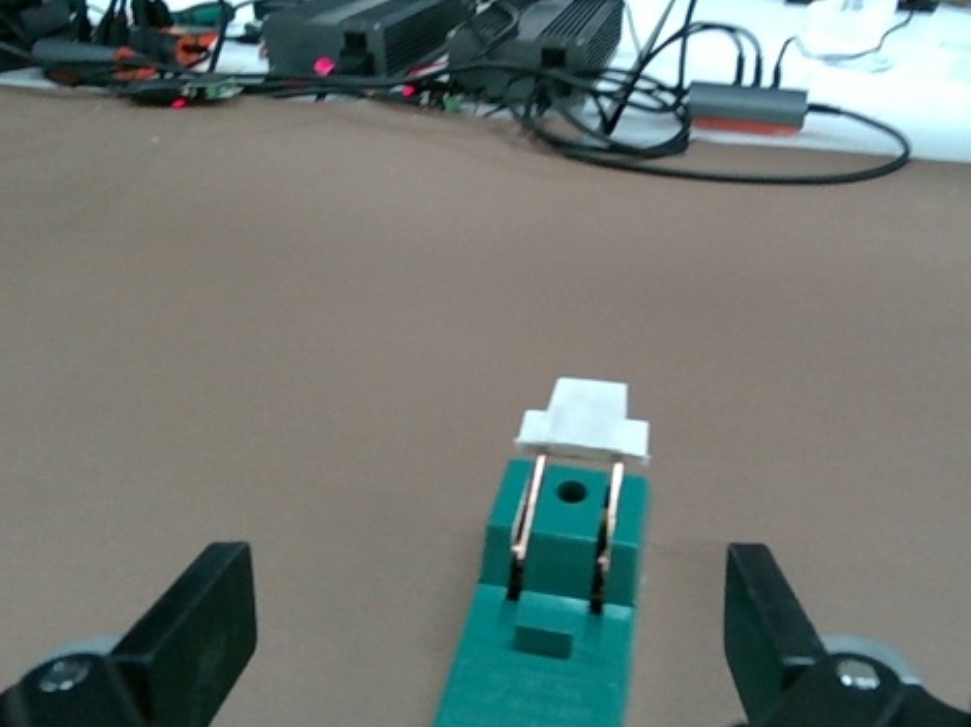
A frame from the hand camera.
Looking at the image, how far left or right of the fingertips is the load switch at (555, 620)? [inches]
0.4 inches right
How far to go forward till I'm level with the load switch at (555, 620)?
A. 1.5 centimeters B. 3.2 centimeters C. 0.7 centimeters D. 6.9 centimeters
B
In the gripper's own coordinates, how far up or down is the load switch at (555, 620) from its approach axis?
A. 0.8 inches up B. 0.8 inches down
B
